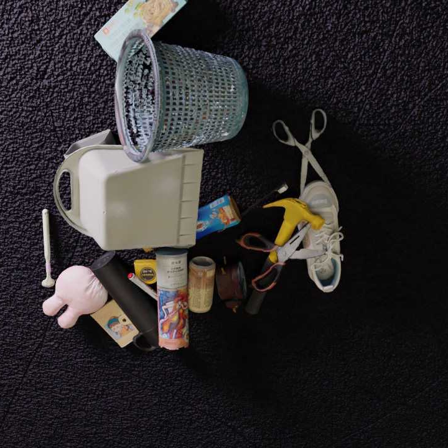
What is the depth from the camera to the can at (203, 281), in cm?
127.1
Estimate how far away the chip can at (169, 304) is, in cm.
125.5
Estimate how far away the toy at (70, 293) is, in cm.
130.7
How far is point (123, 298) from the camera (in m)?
1.254
